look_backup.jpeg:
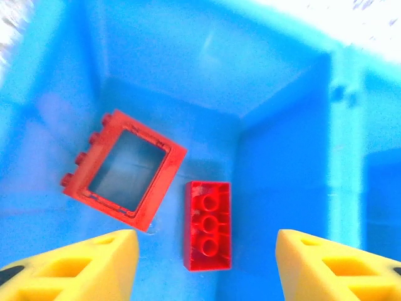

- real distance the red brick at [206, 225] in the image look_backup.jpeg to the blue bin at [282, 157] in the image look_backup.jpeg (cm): 7.7
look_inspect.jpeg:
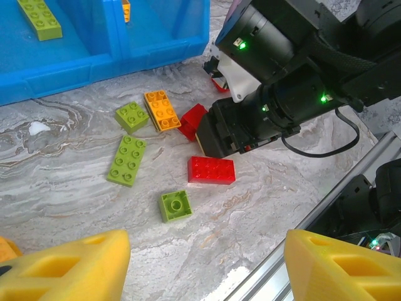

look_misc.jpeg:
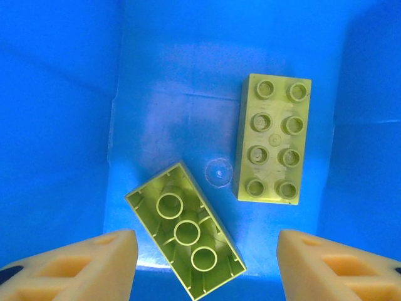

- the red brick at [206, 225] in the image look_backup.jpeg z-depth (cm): 18.8
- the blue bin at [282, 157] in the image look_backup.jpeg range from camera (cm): 16.0
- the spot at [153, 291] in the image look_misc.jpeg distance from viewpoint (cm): 14.3
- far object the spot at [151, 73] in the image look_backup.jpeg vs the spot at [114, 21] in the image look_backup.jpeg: spot at [151, 73] in the image look_backup.jpeg
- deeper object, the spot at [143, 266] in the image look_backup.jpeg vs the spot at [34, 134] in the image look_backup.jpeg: spot at [143, 266] in the image look_backup.jpeg
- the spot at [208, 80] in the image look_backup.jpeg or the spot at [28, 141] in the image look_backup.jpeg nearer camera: spot at [28, 141] in the image look_backup.jpeg
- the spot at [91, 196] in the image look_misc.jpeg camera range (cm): 12.0
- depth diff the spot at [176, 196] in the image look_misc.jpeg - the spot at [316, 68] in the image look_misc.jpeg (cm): -2.3
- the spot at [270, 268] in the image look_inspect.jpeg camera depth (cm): 32.4
